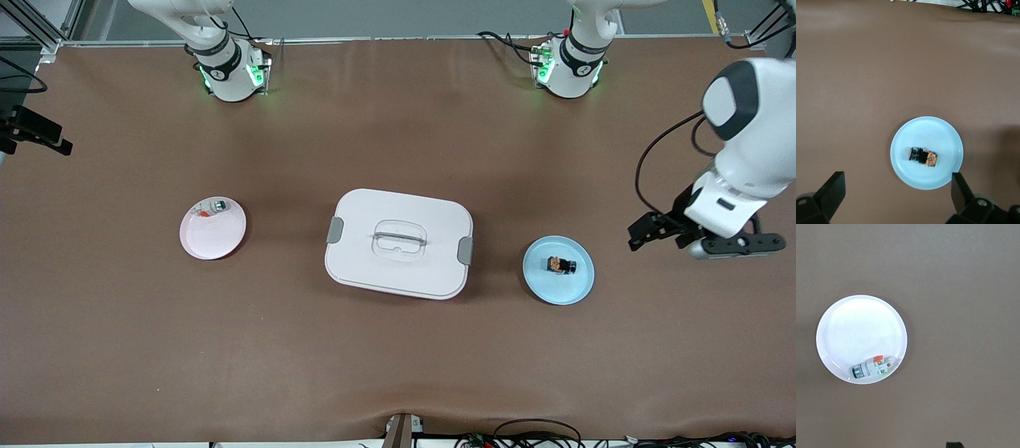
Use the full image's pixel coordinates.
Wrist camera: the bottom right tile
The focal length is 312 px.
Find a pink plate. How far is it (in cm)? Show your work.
Location: (858, 326)
Opposite edges: (816, 339), (907, 339)
Size in the image = 907 - 816 = 91 px
Physical size: about 18.5 cm
Depth = focal length * physical size / size in the image = 312 * 18.5 / 91 = 63.4 cm
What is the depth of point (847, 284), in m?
0.628
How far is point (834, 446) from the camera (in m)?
0.696
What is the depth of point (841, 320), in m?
0.636
